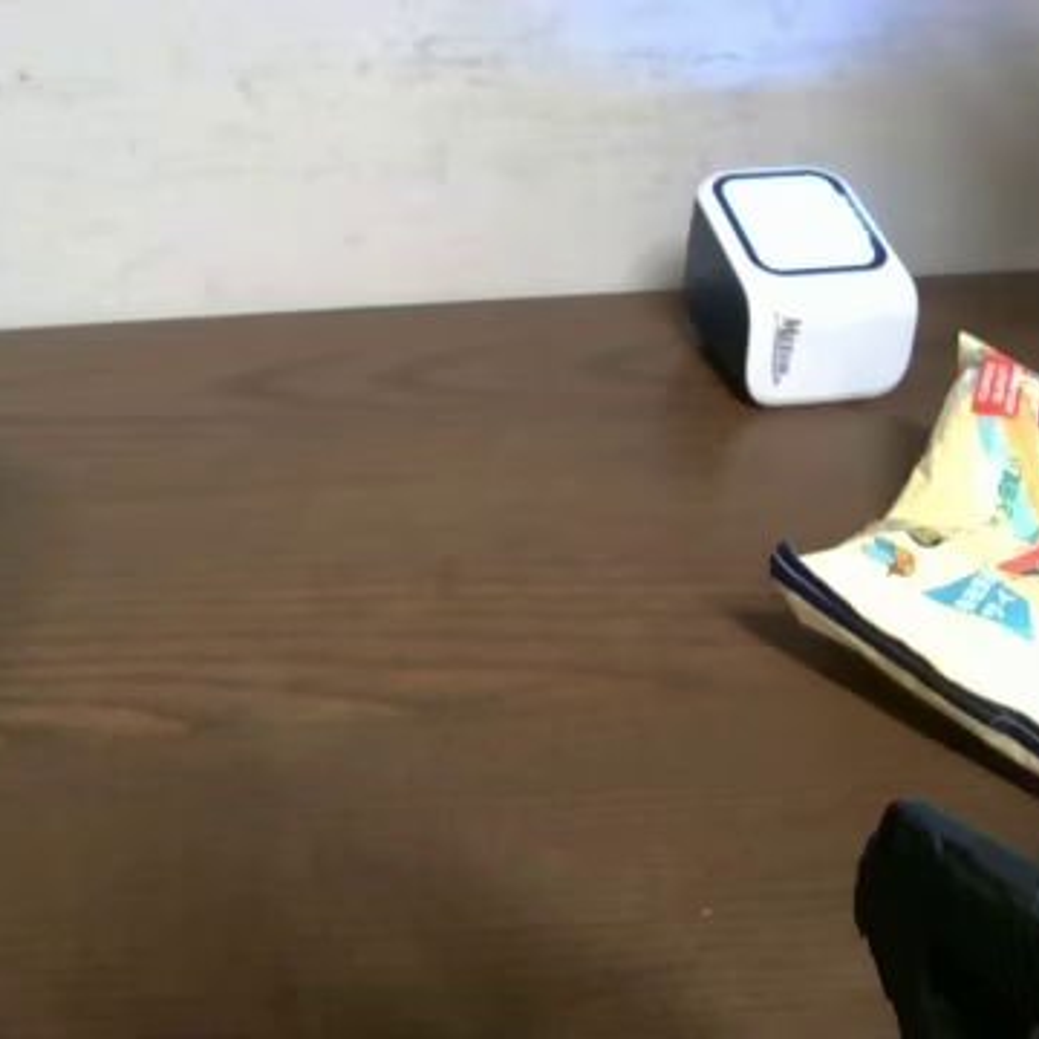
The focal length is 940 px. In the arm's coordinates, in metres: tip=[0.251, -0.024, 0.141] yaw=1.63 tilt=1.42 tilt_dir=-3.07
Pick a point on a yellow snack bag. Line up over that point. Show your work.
Yellow snack bag: at (1008, 593)
Going straight down, the gripper lands: below the picture
Gap right in the picture: about 0.203 m
Gap up in the picture: about 0.187 m
Picture right, in the arm's axes = (cos(yaw), sin(yaw)) = (cos(1.63), sin(1.63)) = (-0.059, 0.998)
Picture up, in the arm's axes = (-sin(yaw), cos(yaw)) = (-0.998, -0.059)
Move = gap right * picture right + gap up * picture up = 0.203 * (-0.059, 0.998) + 0.187 * (-0.998, -0.059) = (-0.199, 0.192) m
New position = tip + move = (0.251, -0.024) + (-0.199, 0.192) = (0.052, 0.168) m
Distance to move = sqrt((-0.199)^2 + 0.192^2) = 0.277 m
Lined up to begin with (within 0.02 m)? 0.277 >= 0.02, so no
